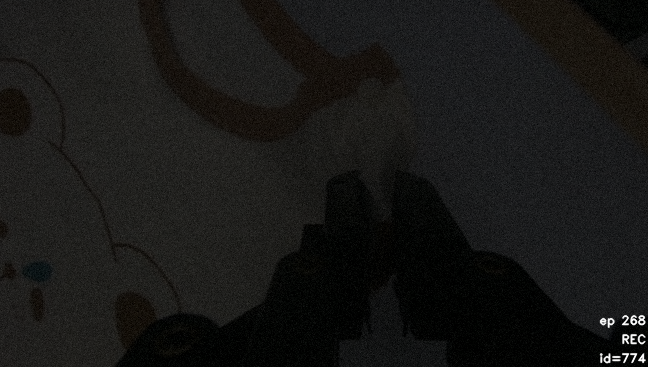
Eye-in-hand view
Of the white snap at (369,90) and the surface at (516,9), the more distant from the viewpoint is the surface at (516,9).
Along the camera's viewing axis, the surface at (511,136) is 25 cm out.
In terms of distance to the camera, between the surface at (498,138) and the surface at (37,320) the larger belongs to the surface at (498,138).
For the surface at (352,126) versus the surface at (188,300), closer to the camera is the surface at (352,126).
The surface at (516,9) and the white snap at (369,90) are 31 cm apart.
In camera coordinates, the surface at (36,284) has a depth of 19 cm.
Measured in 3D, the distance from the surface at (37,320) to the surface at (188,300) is 7 cm.
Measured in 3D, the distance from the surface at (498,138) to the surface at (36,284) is 27 cm.
